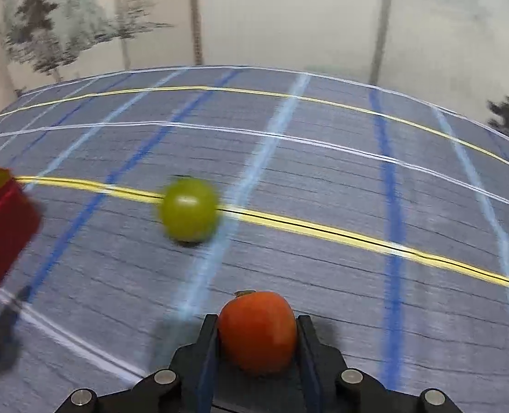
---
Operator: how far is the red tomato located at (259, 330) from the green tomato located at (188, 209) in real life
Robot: 7.4 cm
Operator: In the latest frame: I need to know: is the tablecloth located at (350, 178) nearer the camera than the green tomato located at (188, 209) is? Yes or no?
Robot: No
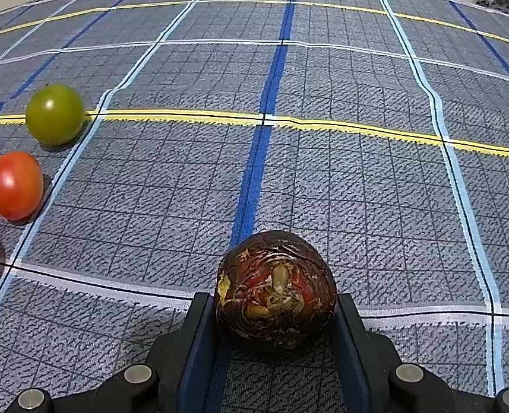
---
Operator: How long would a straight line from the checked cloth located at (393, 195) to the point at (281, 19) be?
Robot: 21.9 cm
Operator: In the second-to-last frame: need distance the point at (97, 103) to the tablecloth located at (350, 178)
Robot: 36.9 cm
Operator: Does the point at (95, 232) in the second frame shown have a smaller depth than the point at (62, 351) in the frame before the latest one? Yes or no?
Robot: No
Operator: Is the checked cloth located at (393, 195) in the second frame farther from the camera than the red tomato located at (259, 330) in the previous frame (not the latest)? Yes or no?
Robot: Yes
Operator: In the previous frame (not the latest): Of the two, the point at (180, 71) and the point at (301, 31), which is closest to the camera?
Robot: The point at (180, 71)
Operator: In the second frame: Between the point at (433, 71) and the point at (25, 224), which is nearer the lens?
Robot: The point at (25, 224)
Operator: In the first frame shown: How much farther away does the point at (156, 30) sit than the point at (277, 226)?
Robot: 62.6 cm
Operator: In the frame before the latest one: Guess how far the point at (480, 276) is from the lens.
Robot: 14.0 cm
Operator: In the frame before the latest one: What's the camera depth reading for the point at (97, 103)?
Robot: 35.9 cm
